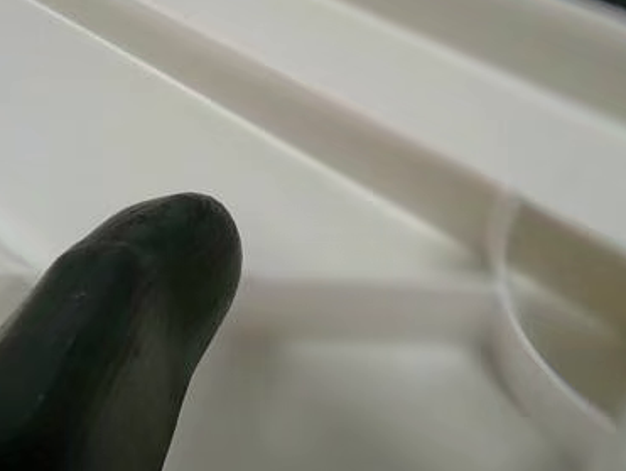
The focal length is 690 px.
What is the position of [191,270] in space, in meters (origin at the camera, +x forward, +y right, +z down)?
(0.086, -0.015, 0.004)

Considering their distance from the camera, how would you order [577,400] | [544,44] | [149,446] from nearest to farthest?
[149,446]
[577,400]
[544,44]

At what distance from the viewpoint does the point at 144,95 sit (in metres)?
0.180

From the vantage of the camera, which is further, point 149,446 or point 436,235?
point 436,235

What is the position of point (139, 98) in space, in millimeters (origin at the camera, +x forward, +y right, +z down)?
(180, -45, -36)

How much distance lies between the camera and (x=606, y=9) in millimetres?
166

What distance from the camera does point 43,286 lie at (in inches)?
2.91

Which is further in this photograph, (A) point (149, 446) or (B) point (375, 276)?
(B) point (375, 276)

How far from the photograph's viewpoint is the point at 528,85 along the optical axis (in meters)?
0.152

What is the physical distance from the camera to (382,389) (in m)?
0.133

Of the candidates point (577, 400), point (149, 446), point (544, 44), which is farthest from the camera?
point (544, 44)

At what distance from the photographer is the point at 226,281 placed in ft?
0.323

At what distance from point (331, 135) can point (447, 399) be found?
0.212 ft

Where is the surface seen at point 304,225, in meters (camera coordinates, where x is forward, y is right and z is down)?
(0.151, -0.001, -0.002)

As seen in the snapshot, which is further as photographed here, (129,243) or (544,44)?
(544,44)

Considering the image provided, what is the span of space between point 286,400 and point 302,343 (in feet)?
0.037

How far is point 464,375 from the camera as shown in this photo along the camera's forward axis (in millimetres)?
129

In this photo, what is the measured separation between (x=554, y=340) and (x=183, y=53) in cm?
11.9

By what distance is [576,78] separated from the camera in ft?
0.485

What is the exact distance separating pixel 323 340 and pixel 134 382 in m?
0.073

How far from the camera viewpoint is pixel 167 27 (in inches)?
7.30

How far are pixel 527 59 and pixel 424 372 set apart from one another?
0.076 metres

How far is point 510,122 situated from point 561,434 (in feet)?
0.218
